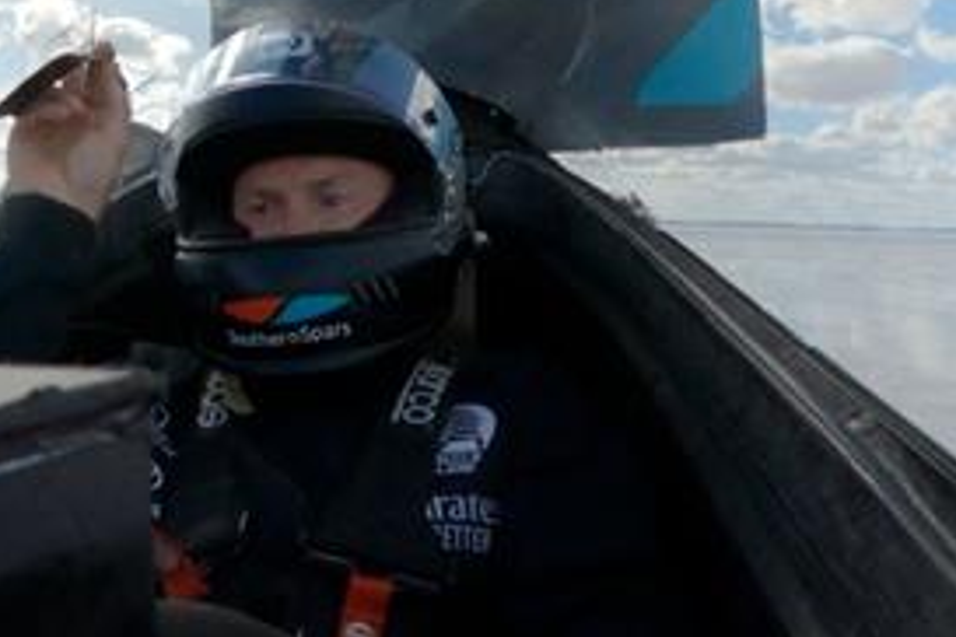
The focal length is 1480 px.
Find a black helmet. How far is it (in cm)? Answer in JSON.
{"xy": [313, 267], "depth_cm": 127.2}
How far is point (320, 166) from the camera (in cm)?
138.2
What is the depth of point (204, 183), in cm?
142.6
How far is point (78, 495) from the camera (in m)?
0.52
